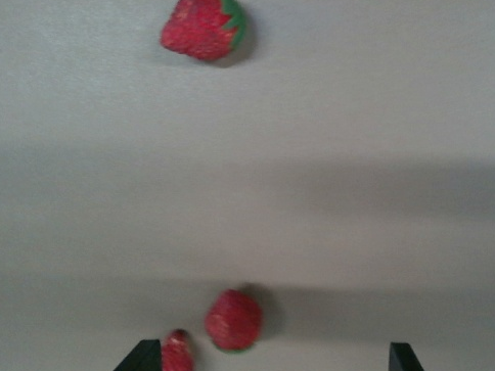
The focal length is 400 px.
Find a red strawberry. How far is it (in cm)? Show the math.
Pixel: (206, 26)
Edges: (173, 12), (242, 35)
Size in the image = sqrt((242 - 173)**2 + (35 - 12)**2) = 73 px
Physical size ~ 3.1 cm
Depth = focal length * physical size / size in the image = 400 * 3.1 / 73 = 17.0 cm
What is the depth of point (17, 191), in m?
0.222
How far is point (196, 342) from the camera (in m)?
0.243
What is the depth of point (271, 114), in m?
0.209
